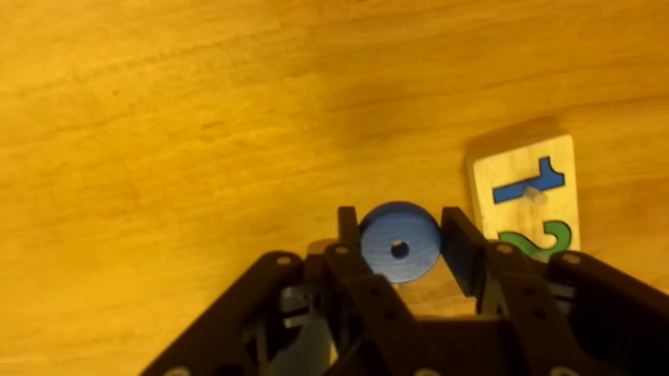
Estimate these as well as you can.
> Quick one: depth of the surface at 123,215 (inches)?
~8.4 in
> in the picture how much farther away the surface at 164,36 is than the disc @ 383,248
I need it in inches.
~1.1 in
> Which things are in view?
A black gripper, a round blue piece with a hole, a small numbered wooden board with a peg, and a wooden surface.
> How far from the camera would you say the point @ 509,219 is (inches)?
~8.3 in
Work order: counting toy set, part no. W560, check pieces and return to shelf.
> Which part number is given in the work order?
The part number is W560.
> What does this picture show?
A black robotic gripper holds a round blue piece with a central hole above a wooden surface, next to a small wooden board with painted numbers and a peg.
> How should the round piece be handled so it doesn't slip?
Grip it evenly on opposite sides of its rim and keep it level while moving it.
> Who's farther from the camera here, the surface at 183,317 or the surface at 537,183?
the surface at 183,317
